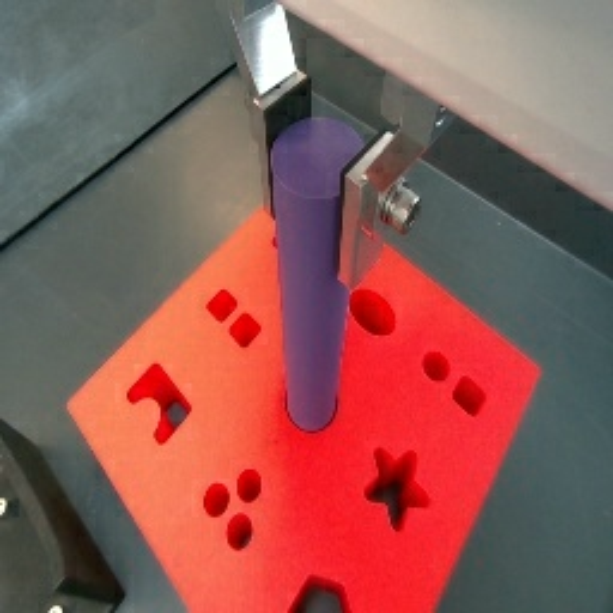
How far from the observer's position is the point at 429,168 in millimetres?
412

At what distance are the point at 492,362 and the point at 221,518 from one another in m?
0.192

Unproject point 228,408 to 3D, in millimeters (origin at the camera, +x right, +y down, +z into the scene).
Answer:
(-46, 50, 244)

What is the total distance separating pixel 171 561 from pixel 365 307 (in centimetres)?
18.5

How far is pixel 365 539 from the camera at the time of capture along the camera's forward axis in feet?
0.684

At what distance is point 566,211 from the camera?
340mm

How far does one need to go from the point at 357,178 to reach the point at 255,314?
0.174 meters

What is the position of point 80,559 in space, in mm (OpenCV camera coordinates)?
(-126, 109, 213)

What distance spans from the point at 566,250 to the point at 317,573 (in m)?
0.329

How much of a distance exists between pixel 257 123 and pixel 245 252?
0.174m

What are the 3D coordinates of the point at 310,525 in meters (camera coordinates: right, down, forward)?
(0.006, 0.094, 0.212)

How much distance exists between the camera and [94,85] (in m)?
0.414

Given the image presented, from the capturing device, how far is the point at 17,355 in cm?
31.9

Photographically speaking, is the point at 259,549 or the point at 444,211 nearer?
the point at 259,549

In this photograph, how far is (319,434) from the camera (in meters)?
0.235

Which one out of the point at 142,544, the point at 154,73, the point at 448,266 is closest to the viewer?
the point at 142,544

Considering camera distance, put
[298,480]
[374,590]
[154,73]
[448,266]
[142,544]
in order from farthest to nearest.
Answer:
[154,73]
[448,266]
[142,544]
[298,480]
[374,590]

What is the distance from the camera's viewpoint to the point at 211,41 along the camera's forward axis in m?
0.485

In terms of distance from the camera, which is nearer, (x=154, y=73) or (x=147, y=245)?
(x=147, y=245)

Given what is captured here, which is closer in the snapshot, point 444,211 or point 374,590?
point 374,590

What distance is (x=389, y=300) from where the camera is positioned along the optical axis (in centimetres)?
27.7

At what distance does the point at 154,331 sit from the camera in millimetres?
270

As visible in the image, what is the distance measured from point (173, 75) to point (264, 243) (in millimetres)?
268
